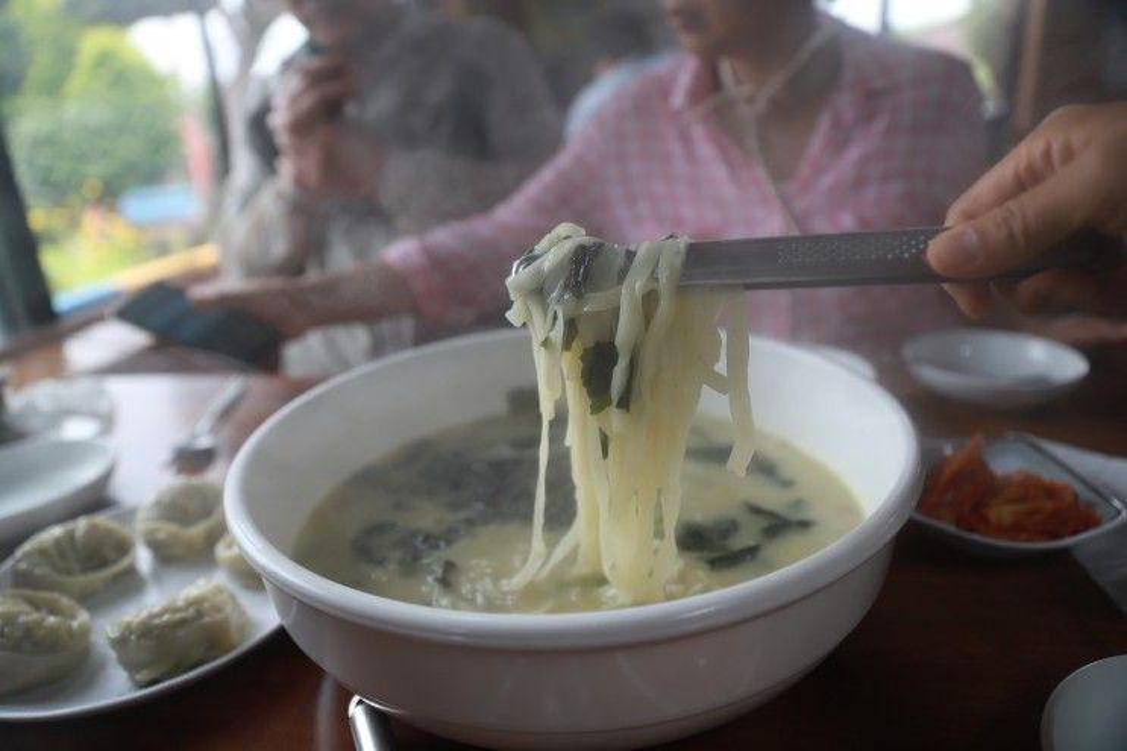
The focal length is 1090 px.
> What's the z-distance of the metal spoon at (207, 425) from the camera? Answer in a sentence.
From where the picture was taken, the metal spoon at (207, 425) is about 65.5 cm away.
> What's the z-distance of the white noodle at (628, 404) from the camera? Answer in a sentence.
From where the picture was taken, the white noodle at (628, 404) is about 44.7 cm away.
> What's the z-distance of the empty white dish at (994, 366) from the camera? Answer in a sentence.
From where the picture was taken, the empty white dish at (994, 366) is about 67.3 cm away.
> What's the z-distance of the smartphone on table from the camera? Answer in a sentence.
From where the picture was taken, the smartphone on table is about 73.9 cm away.
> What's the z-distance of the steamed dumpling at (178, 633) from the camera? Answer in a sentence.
From where the picture was taken, the steamed dumpling at (178, 633) is about 43.3 cm away.
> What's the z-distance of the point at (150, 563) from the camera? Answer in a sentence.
From where the picture was taken, the point at (150, 563) is about 51.4 cm away.
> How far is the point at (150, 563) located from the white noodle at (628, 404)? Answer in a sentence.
The direct distance between the point at (150, 563) and the white noodle at (628, 404) works out to 24.4 cm.
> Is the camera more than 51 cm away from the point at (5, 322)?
yes
